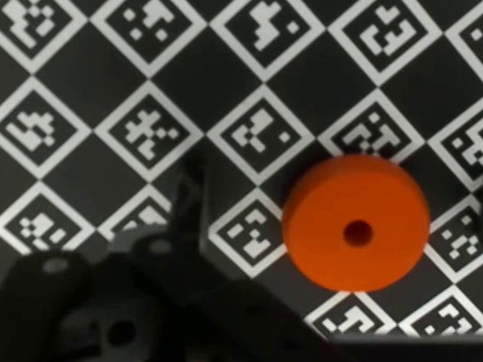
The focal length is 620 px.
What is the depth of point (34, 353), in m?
0.089
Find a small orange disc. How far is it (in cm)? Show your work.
Pixel: (345, 214)
Opposite edges: (282, 223), (430, 223)
Size in pixels = 430 − 282 = 148 px
True size ≈ 3.6 cm
Distance from the camera = focal length × true size ÷ size in pixels = 620 × 3.6 ÷ 148 = 15.1 cm
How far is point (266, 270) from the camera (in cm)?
17.0
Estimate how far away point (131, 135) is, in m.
0.156
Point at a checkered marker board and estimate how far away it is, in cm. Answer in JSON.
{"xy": [147, 16], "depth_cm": 14.6}
